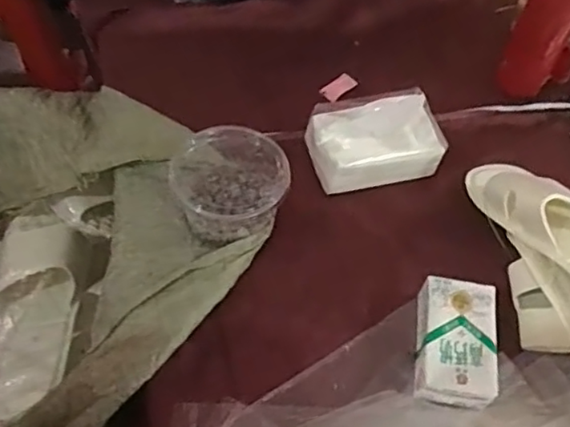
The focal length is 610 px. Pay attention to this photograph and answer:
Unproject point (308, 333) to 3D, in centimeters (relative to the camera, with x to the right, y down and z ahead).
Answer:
(2.2, 11.5, 58.2)

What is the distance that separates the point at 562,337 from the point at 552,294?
4.3 cm

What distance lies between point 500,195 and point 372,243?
0.139m

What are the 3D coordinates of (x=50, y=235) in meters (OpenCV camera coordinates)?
(-0.281, 0.026, 0.728)

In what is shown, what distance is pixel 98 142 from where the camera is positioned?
0.699m

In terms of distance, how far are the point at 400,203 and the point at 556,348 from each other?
0.216m

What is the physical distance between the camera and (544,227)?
57.7 cm

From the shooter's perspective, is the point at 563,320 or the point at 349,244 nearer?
the point at 563,320

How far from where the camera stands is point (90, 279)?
70.1 cm

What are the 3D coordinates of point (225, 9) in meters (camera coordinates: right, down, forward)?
(-0.079, -0.271, 0.809)

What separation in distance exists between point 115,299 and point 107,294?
1.2 centimetres

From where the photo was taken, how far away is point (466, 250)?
62.5cm

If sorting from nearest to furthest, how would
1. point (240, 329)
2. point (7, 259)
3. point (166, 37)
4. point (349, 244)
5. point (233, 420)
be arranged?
point (233, 420), point (240, 329), point (349, 244), point (7, 259), point (166, 37)

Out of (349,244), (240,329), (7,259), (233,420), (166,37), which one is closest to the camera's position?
(233,420)

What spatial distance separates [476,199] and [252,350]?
0.950 feet

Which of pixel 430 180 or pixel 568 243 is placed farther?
pixel 430 180

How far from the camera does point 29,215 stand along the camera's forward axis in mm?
753

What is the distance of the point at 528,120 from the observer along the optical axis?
0.751m

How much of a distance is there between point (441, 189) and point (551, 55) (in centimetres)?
24.0

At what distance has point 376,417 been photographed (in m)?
0.524

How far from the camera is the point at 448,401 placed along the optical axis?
54.0cm

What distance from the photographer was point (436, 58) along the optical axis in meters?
0.810

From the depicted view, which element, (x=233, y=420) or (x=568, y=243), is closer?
(x=233, y=420)
